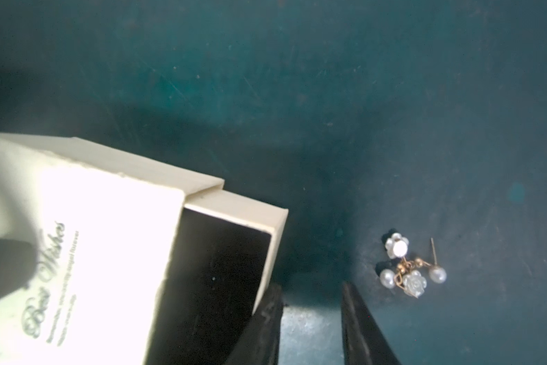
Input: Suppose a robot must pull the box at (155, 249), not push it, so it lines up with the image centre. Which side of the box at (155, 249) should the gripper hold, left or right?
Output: right
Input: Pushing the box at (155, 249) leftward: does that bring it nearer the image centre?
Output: no
